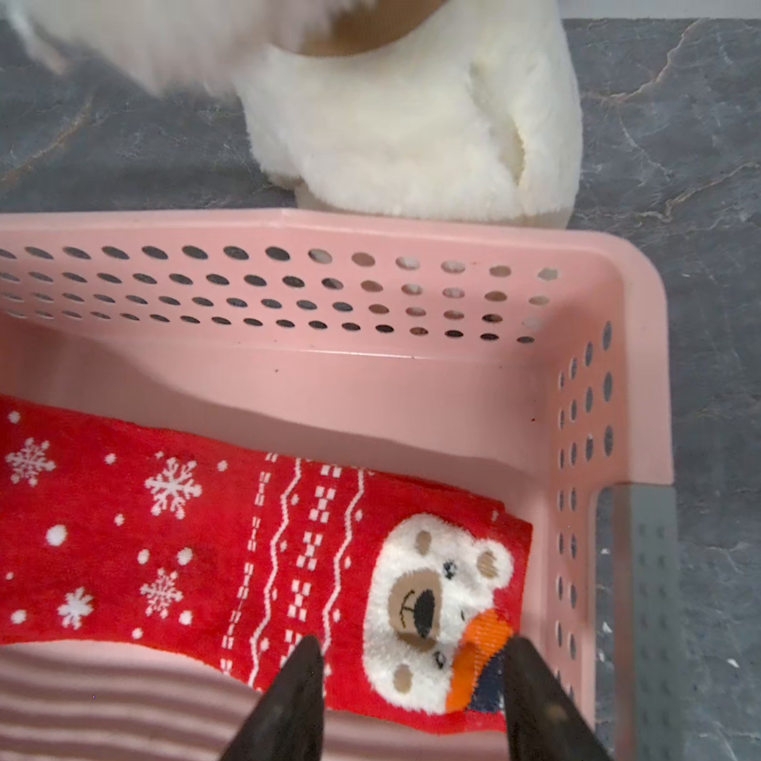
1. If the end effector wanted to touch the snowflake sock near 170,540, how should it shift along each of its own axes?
10.0 cm to the left; 3.8 cm down; 7.3 cm forward
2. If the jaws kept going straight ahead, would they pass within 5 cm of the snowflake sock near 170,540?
nope
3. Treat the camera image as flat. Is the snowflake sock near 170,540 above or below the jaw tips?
above
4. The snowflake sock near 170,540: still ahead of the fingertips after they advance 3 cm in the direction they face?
yep
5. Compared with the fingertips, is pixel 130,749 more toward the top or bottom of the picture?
bottom
